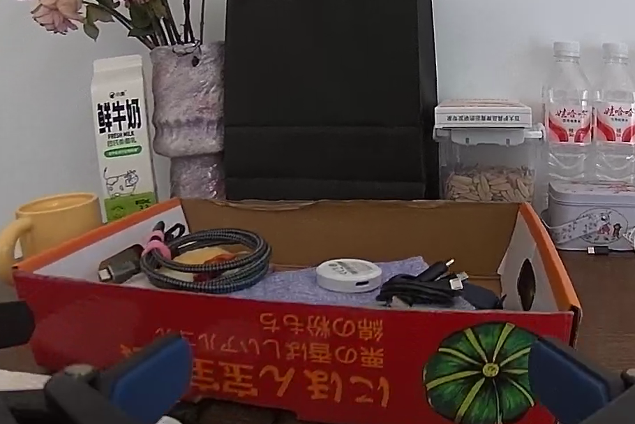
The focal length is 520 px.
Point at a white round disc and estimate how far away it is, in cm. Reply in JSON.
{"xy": [349, 273], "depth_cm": 31.7}
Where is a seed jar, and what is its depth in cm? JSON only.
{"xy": [490, 160], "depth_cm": 55.3}
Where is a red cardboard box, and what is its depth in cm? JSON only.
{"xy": [305, 341], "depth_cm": 24.0}
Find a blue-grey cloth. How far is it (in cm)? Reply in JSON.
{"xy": [292, 282], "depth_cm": 32.0}
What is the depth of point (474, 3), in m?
0.62
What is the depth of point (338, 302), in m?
0.30
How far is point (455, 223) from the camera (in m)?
0.44
